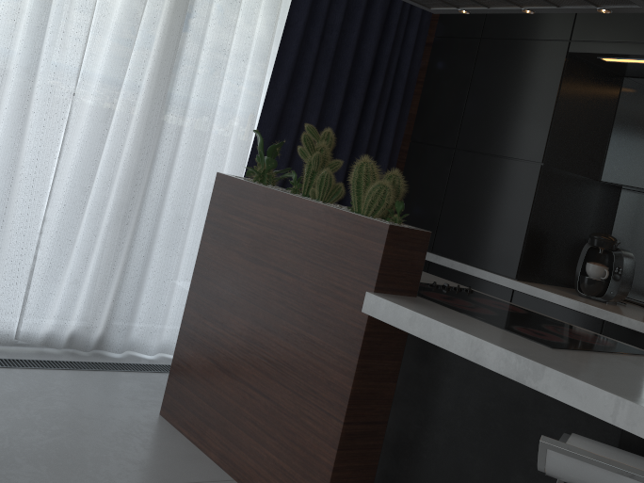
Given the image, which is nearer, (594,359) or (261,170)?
(594,359)

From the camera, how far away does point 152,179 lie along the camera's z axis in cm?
390

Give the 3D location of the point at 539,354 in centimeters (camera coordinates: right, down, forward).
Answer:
(53, 27, 207)

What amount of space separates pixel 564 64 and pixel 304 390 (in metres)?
2.14

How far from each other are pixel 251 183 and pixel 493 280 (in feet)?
4.95

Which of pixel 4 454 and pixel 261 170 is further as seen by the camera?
pixel 261 170

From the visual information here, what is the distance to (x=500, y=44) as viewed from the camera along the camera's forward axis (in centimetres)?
418

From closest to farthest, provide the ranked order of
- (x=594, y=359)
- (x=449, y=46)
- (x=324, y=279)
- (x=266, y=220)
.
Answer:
(x=594, y=359)
(x=324, y=279)
(x=266, y=220)
(x=449, y=46)

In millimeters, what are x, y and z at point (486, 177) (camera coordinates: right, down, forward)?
(826, -321, 4161)

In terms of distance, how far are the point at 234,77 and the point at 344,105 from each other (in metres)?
0.68

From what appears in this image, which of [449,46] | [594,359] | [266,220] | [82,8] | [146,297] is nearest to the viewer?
[594,359]

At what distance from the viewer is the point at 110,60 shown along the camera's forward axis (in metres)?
3.65

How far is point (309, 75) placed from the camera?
13.7 feet

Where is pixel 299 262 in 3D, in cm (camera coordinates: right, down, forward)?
(-7, 7, 275)

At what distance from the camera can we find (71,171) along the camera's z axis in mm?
3676

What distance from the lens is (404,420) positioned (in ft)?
8.36

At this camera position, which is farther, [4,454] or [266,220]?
[266,220]

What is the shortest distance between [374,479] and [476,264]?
176cm

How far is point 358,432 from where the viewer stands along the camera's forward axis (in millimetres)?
2535

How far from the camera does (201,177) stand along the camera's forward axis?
4054 millimetres

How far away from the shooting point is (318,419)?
8.47 ft

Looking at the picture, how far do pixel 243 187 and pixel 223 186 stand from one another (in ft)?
0.46

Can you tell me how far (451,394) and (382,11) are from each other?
2.54 metres
